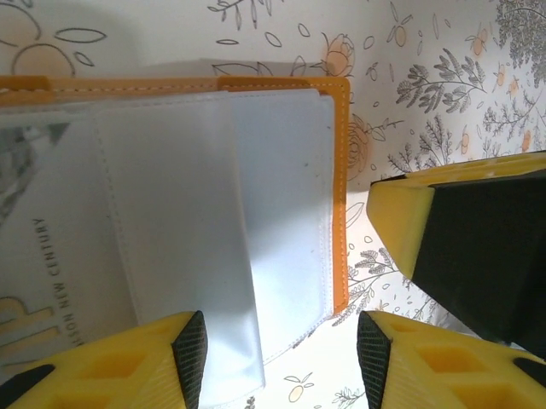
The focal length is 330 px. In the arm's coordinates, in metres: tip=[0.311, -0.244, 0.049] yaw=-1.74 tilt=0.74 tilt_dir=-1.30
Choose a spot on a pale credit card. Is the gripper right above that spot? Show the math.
Pale credit card: at (38, 273)
Spot straight below the gripper: (252, 308)
Gap right in the picture ~ -0.052 m
Gap up in the picture ~ 0.021 m
Picture right, in the arm's axes = (cos(yaw), sin(yaw)) = (cos(-1.74), sin(-1.74)) = (-0.168, -0.986)
Picture up, in the arm's axes = (-sin(yaw), cos(yaw)) = (0.986, -0.168)
Move = gap right * picture right + gap up * picture up = -0.052 * (-0.168, -0.986) + 0.021 * (0.986, -0.168) = (0.029, 0.048) m
Goal = tip + move = (0.311, -0.244) + (0.029, 0.048) = (0.340, -0.196) m
Length of the move = sqrt(0.029**2 + 0.048**2) = 0.056 m
Lined up (within 0.02 m)? 0.056 >= 0.02, so no
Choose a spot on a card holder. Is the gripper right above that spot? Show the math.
Card holder: at (256, 170)
Spot straight below the gripper: (252, 308)
Gap right in the picture ~ 0.007 m
Gap up in the picture ~ 0.043 m
Picture right, in the arm's axes = (cos(yaw), sin(yaw)) = (cos(-1.74), sin(-1.74)) = (-0.168, -0.986)
Picture up, in the arm's axes = (-sin(yaw), cos(yaw)) = (0.986, -0.168)
Move = gap right * picture right + gap up * picture up = 0.007 * (-0.168, -0.986) + 0.043 * (0.986, -0.168) = (0.041, -0.014) m
Goal = tip + move = (0.311, -0.244) + (0.041, -0.014) = (0.352, -0.258) m
Length of the move = sqrt(0.041**2 + (-0.014)**2) = 0.043 m
Lined up (within 0.02 m)? 0.043 >= 0.02, so no
